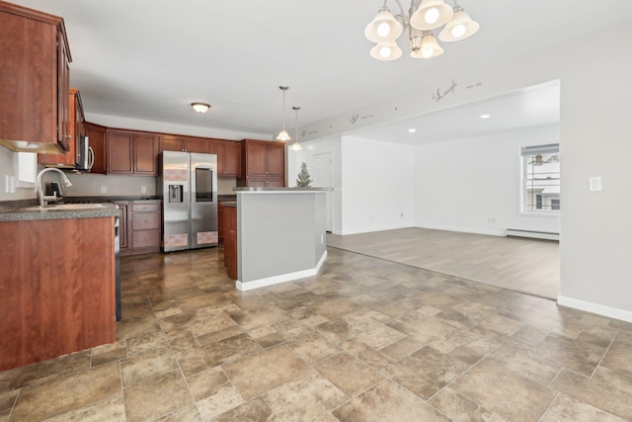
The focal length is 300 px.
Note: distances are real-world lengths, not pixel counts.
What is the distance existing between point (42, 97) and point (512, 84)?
4.24m

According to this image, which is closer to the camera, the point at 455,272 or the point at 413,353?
the point at 413,353

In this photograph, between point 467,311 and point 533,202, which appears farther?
point 533,202

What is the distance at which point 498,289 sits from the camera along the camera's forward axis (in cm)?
325

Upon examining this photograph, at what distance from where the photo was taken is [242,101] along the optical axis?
4867 mm

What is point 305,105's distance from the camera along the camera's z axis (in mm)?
5180

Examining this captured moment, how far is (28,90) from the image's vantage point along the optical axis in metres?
1.97

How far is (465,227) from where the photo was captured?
7.79m

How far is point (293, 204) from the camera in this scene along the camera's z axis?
3572 millimetres

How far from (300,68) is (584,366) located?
374 cm

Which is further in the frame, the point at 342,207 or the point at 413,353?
the point at 342,207

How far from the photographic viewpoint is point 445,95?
391cm

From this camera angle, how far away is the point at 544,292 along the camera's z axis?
10.3ft

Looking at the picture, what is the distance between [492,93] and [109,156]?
241 inches

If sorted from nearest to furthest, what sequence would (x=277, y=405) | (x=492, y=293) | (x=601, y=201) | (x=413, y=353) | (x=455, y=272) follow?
(x=277, y=405) → (x=413, y=353) → (x=601, y=201) → (x=492, y=293) → (x=455, y=272)

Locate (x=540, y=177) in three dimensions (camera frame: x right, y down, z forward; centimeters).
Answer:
(514, -77, 676)

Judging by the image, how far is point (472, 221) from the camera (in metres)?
7.65

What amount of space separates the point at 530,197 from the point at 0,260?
858cm

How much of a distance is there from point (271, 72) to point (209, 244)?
3537 mm

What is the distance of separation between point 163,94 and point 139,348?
3.81 meters

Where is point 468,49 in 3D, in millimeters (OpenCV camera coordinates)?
(1606, -1694, 3109)

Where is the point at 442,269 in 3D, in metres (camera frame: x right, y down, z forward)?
(1.73, 0.80, 4.04)

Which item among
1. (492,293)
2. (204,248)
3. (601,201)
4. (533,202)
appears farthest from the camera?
(533,202)
